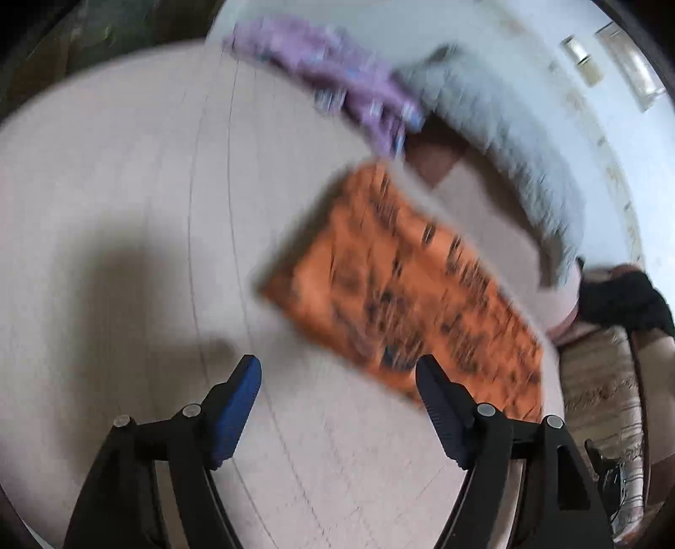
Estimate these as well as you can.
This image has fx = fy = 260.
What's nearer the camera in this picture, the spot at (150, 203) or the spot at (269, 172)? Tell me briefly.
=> The spot at (150, 203).
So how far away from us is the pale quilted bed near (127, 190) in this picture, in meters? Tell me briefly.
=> Close to 0.145 m.
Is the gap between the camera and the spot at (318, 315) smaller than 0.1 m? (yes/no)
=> No
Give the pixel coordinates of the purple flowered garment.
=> (359, 97)
